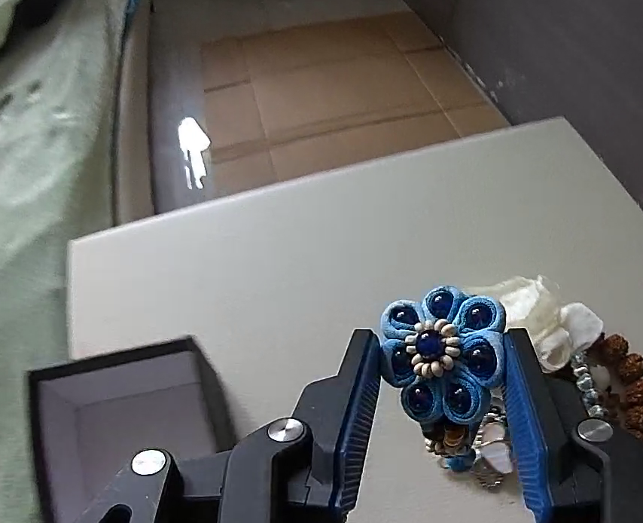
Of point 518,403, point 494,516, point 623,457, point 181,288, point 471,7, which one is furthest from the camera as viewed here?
point 471,7

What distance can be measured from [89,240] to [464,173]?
0.294m

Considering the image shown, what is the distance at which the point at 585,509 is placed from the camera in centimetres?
6.3

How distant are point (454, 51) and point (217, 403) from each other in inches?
47.26

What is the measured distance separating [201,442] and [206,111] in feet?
3.196

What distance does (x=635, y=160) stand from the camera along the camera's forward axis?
65.5cm

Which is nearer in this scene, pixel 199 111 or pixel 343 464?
pixel 343 464

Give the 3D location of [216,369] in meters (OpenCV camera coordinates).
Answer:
(-0.065, 0.064, 0.270)

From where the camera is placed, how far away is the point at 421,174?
0.342 metres

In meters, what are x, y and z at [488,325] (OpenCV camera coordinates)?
(0.046, 0.018, 0.122)

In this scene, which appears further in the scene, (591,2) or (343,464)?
(591,2)

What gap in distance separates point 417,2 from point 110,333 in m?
1.360

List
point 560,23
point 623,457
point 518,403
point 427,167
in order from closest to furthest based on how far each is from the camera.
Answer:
point 623,457
point 518,403
point 427,167
point 560,23

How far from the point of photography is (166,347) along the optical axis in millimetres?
217

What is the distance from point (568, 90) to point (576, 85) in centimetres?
2.9

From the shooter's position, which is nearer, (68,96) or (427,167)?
(427,167)

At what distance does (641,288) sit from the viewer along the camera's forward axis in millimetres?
274

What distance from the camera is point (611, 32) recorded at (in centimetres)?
60.4

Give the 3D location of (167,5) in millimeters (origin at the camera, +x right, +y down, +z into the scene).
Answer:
(-593, -859, 1395)

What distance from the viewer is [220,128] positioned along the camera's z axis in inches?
40.76

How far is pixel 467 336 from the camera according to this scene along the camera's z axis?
117mm

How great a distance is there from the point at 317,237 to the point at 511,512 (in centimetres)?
21.3

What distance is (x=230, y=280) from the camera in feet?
0.991
